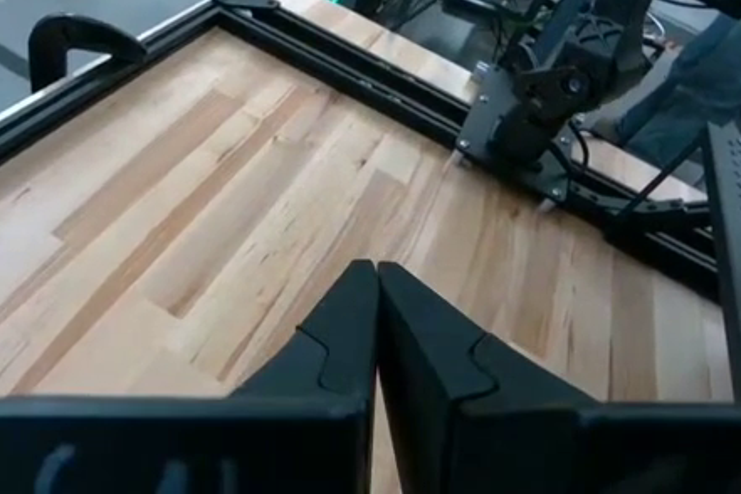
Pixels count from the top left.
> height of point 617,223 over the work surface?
Its height is 1.9 centimeters.
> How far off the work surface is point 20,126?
It's 1.5 centimeters up.
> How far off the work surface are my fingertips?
The tips are 25.5 centimeters up.
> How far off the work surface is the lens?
It's 34.0 centimeters up.
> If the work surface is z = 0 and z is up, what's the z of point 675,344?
It's 0.0 centimeters up.
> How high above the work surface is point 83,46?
It's 2.3 centimeters up.
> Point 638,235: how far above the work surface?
It's 1.7 centimeters up.
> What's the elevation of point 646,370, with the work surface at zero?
Its height is 0.0 centimeters.
